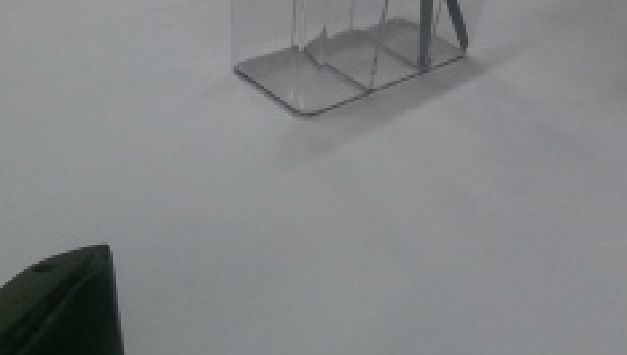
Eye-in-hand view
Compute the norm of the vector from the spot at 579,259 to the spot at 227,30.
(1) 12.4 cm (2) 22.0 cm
2
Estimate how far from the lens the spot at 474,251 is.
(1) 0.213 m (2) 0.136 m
1
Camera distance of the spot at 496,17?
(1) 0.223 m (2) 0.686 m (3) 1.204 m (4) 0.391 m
4
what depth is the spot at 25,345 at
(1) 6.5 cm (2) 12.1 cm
1
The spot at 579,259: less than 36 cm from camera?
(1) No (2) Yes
2
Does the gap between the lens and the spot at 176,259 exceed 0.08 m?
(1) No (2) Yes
2
